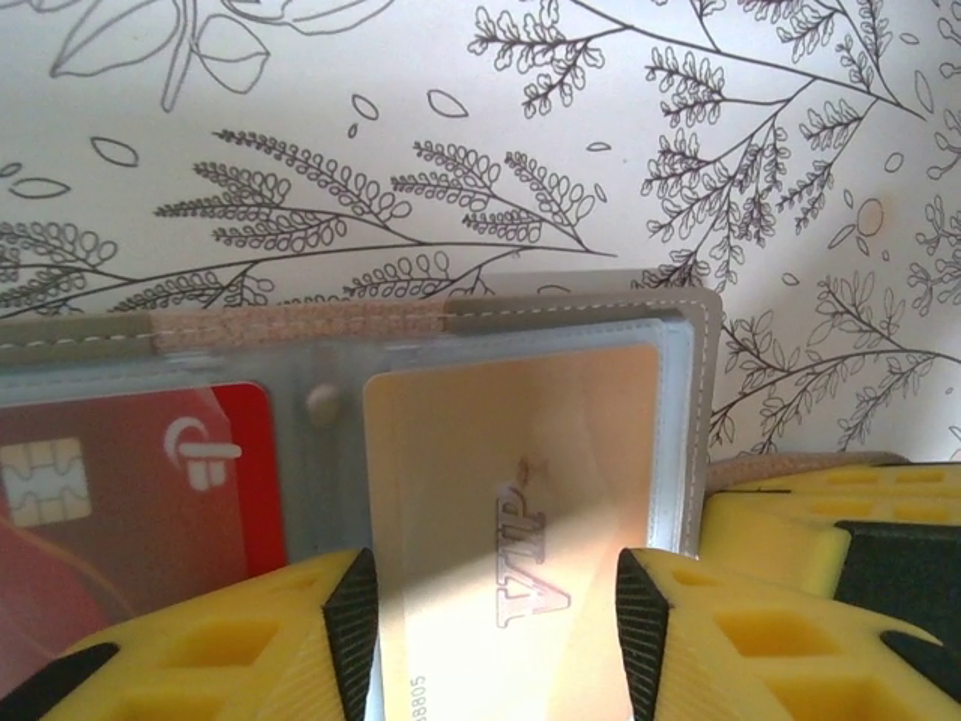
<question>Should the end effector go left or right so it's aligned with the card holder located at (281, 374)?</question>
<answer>Easy: left.</answer>
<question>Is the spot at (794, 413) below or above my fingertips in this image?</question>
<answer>The spot at (794, 413) appears above the fingertips in the image.</answer>
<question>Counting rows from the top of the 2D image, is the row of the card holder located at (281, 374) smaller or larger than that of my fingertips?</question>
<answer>The row number is smaller for the card holder located at (281, 374).</answer>
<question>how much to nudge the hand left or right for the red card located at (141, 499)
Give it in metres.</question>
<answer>My estimate is 0.05 metres left.</answer>
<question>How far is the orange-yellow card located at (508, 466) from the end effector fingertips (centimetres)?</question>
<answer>That's about 2 centimetres.</answer>
